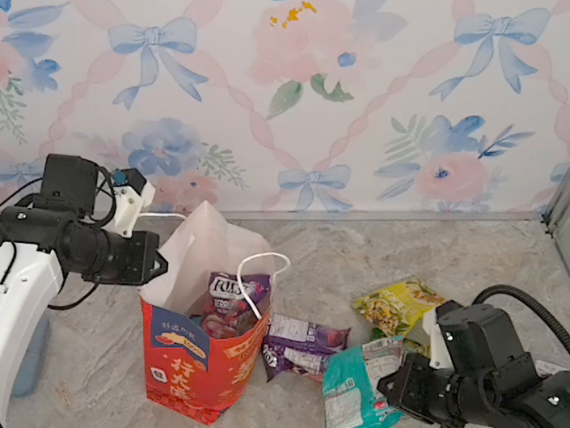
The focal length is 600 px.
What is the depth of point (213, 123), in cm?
110.9
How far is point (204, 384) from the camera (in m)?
0.88
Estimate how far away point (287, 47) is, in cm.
99.1
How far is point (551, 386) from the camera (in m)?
0.56
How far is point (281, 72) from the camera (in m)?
1.03
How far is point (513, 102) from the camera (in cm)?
106.6
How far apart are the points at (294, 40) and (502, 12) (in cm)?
32.7
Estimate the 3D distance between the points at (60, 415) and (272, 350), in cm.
35.4
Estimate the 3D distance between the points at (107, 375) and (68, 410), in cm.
8.4
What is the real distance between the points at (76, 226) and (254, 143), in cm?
59.9
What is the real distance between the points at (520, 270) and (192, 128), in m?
0.68
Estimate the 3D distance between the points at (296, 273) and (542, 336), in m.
0.45
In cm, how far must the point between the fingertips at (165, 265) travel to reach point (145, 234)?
11.2
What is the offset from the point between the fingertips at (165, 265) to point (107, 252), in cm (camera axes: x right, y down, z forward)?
-5.3, -1.2, -13.0
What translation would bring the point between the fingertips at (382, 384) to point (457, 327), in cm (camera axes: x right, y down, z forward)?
2.8, -9.1, -19.2
